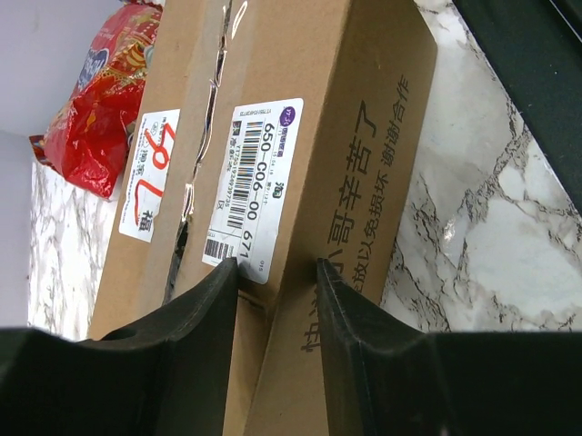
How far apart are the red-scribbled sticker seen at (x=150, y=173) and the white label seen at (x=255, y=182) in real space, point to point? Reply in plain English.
~3.4 in

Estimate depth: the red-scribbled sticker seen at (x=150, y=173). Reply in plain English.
About 7.9 in from the camera.

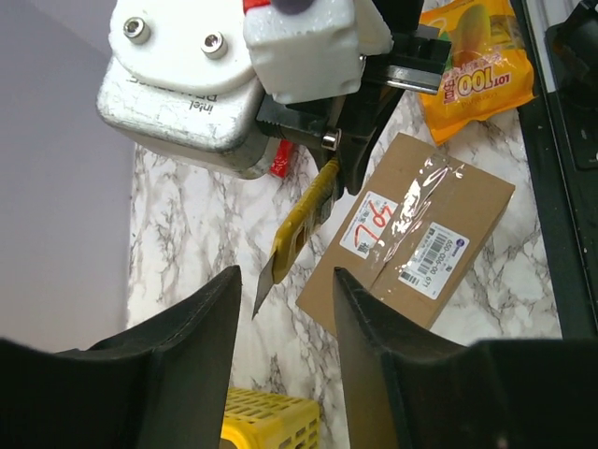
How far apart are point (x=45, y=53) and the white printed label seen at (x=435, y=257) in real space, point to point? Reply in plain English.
~28.7 in

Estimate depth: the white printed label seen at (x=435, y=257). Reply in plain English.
About 15.9 in from the camera.

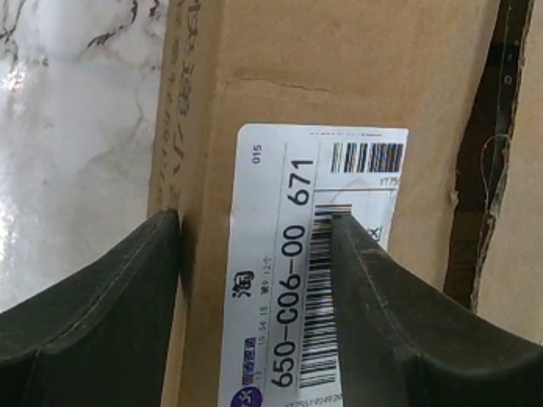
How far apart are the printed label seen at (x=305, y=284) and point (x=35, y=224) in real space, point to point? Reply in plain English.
~4.6 in

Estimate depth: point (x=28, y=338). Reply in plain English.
About 3.0 in from the camera.

